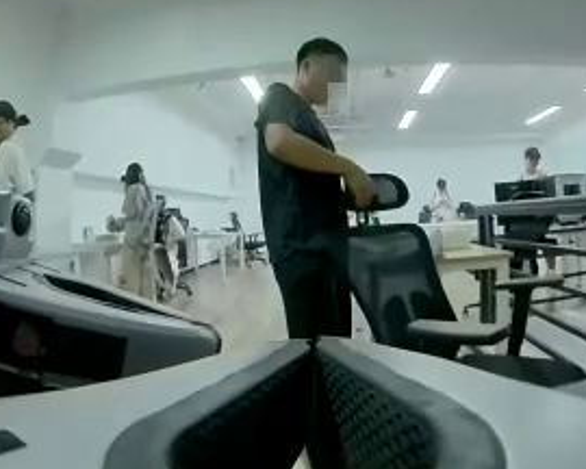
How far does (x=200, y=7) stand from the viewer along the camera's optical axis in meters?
2.390

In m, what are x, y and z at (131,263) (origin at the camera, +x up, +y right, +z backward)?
(-0.316, -1.558, -3.077)

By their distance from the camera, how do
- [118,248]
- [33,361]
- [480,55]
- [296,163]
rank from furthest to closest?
[118,248] → [480,55] → [296,163] → [33,361]

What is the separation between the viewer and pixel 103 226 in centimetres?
340.8

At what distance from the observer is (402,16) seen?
219.4 centimetres

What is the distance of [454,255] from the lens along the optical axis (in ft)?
5.408

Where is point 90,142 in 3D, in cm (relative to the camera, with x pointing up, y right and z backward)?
(91.1, -218.0, -313.6)

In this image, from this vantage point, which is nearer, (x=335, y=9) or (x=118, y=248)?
(x=335, y=9)

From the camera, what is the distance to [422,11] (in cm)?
215.7

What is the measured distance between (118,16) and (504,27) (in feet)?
11.525

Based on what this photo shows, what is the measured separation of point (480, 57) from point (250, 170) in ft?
12.514

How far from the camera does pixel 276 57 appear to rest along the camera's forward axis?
2403 millimetres

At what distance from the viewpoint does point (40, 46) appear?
7.864 feet

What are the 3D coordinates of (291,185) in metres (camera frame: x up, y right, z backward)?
(0.166, -0.005, -1.116)

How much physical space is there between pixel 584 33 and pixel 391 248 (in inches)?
114.20

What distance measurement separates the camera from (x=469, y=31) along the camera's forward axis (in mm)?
2148

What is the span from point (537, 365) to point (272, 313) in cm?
264.2

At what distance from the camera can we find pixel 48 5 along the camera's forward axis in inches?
92.39

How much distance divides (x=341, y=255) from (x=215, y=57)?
87.03 inches

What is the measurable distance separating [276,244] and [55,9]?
3.472 metres

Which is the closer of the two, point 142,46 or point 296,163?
point 296,163

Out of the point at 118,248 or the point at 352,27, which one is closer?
the point at 352,27

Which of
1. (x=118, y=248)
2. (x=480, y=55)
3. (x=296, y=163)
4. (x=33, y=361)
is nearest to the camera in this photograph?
(x=33, y=361)
